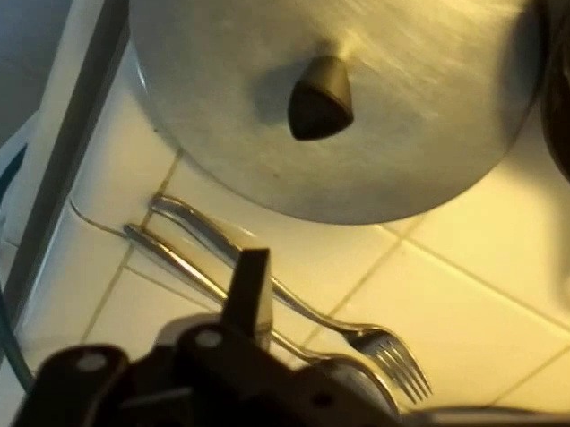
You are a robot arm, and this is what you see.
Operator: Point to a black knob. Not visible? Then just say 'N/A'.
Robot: (321, 101)
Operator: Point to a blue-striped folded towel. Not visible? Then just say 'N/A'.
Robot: N/A
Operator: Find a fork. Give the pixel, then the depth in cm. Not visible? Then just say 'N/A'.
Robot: (384, 353), 36.4 cm
